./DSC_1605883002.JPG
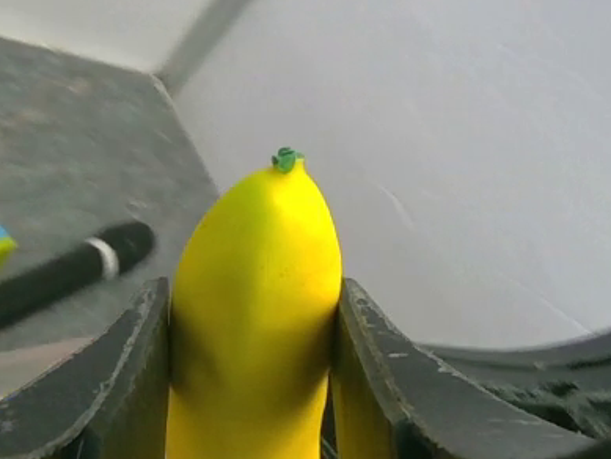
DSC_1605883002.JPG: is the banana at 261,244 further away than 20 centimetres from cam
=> No.
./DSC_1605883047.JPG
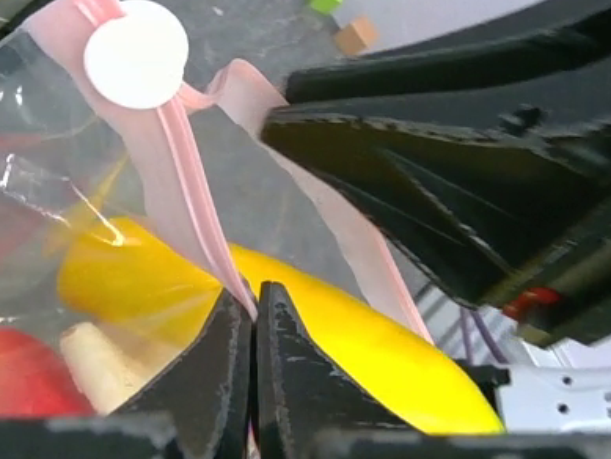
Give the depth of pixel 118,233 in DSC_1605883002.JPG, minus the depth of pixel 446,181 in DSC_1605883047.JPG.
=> 41.7 centimetres.
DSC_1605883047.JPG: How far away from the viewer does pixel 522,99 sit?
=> ~14.9 centimetres.
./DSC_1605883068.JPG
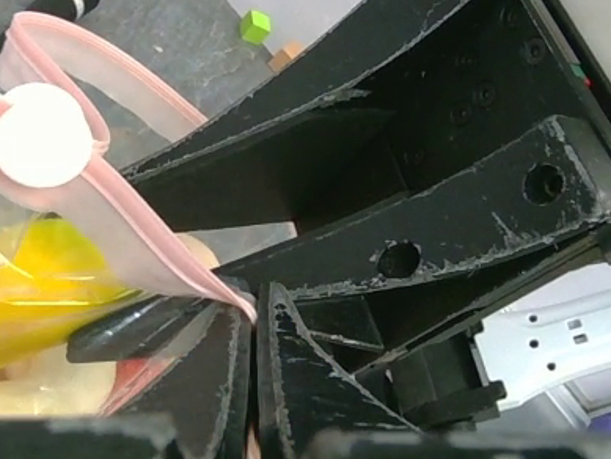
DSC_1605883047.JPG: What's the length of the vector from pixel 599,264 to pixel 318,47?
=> ~57.1 centimetres.
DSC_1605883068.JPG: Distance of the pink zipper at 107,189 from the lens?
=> ~12.3 centimetres.
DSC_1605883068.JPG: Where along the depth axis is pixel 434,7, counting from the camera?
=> ~15.0 centimetres.
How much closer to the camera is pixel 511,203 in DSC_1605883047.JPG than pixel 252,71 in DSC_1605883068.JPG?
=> 57.2 centimetres.
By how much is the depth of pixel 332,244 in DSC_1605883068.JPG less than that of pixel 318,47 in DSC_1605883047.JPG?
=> 54.3 centimetres.
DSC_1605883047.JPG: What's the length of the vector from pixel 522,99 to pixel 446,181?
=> ~3.1 centimetres.
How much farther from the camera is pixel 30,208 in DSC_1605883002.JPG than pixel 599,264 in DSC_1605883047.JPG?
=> 43.2 centimetres.
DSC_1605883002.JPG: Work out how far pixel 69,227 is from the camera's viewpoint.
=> ~60.9 centimetres.
